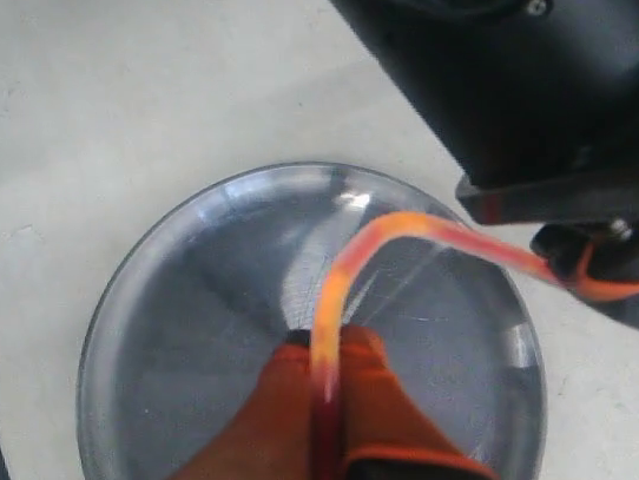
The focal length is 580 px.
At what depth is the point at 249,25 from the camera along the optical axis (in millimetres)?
413

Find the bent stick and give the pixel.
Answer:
(361, 248)

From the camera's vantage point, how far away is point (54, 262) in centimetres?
34.9

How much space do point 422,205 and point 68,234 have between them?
0.709 ft

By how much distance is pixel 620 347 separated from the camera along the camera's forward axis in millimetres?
353

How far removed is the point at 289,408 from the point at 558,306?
0.313 meters

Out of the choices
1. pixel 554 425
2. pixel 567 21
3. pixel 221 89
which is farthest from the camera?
pixel 221 89

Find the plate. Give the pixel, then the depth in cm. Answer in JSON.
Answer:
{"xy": [179, 314], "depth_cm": 34.0}

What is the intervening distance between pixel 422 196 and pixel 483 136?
248mm

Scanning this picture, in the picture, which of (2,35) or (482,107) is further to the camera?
(2,35)

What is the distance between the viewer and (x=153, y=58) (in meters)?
0.399

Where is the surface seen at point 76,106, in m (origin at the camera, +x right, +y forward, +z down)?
(-0.159, 0.383, -0.087)

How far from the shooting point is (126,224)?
35.9 centimetres

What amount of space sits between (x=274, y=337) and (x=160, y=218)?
0.102 meters

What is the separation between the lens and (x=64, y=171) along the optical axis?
1.206 feet

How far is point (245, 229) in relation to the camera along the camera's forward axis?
0.355m

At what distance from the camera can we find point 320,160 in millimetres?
381

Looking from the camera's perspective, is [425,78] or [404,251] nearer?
[425,78]

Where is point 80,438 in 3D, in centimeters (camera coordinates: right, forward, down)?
(-12.3, 30.9, 10.2)
